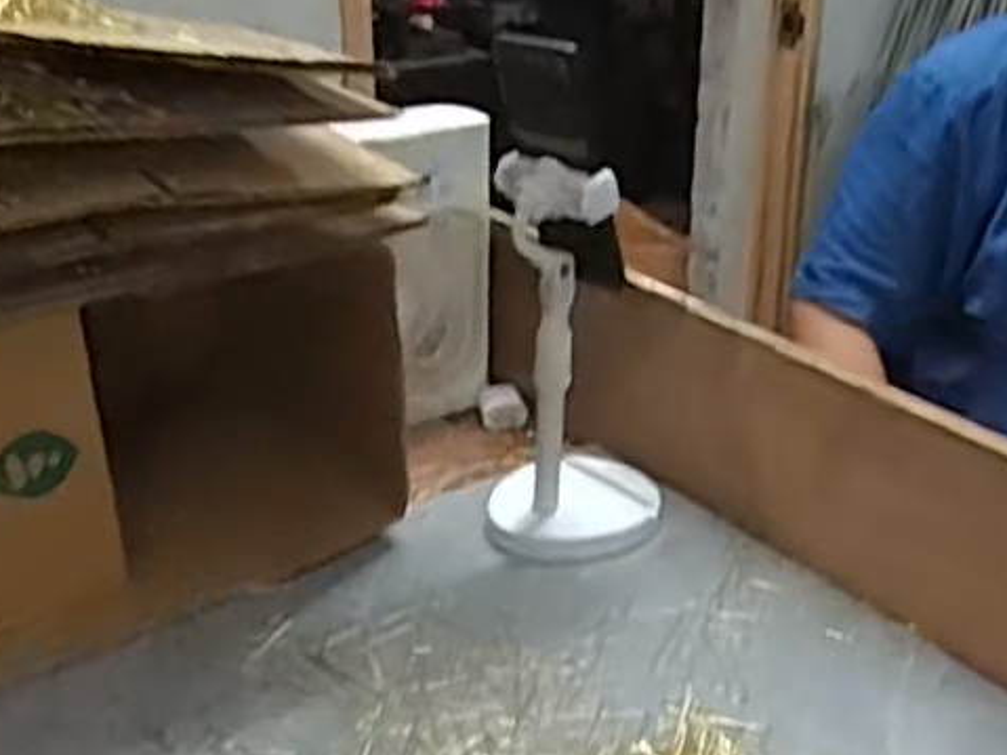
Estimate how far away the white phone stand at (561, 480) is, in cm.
83.6
